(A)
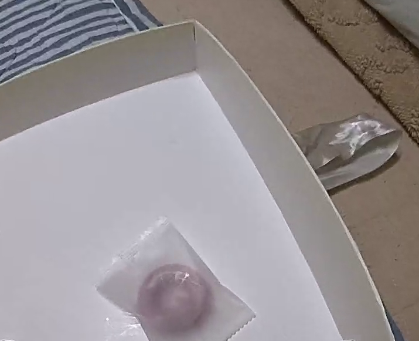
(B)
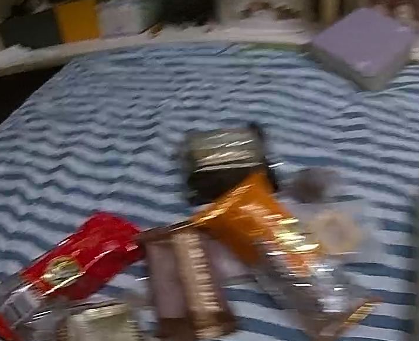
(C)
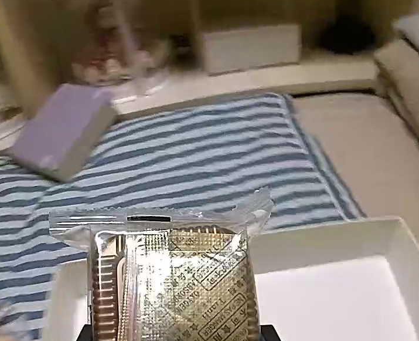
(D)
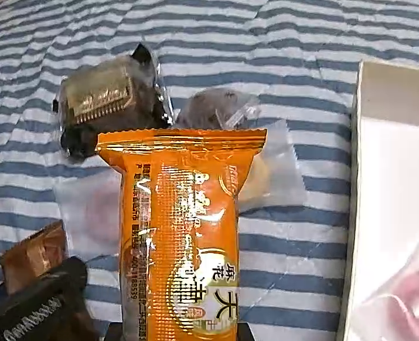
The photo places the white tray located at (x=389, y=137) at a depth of 225 mm.
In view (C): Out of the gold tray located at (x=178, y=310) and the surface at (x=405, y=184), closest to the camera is the gold tray located at (x=178, y=310).
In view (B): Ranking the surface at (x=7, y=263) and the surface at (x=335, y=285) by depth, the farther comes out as the surface at (x=7, y=263).
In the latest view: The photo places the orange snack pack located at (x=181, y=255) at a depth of 108 mm.
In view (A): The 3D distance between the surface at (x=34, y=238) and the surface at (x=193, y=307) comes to 114 mm.
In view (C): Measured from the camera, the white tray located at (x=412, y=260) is 272 mm away.
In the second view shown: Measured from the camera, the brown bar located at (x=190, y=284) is 230 mm away.
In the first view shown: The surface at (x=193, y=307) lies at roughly 185 mm from the camera.
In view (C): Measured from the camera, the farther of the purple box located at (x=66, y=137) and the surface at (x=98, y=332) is the purple box located at (x=66, y=137).
